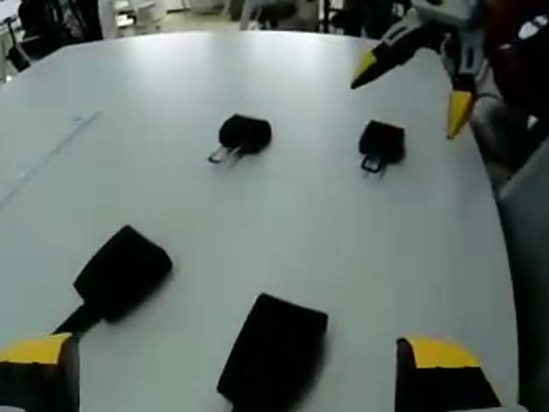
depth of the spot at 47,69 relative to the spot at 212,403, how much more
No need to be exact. Estimated 514 millimetres.
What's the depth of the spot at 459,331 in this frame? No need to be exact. Its depth is about 210 millimetres.
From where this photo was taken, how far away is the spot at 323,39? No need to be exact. Roughly 668 millimetres from the viewpoint.
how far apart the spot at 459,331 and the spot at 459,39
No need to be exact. About 281 millimetres.
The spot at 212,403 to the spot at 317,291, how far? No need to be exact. I'd say 111 millimetres.
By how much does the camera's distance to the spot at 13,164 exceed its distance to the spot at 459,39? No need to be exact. Around 93 millimetres, I think.
